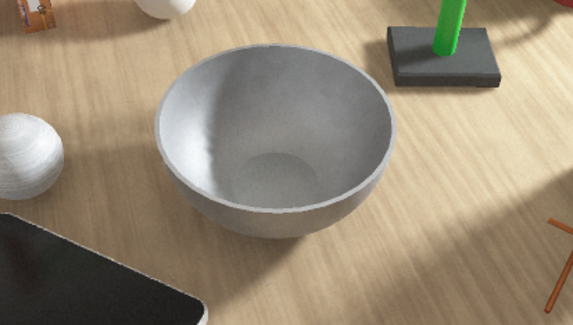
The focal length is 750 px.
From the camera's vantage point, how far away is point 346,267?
0.486m

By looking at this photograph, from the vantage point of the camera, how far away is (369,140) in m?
0.514

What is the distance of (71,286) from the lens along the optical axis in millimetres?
464

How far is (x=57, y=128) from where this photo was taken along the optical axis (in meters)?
0.565

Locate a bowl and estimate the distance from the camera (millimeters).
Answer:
(275,138), 553 millimeters

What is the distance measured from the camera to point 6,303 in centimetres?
45.5
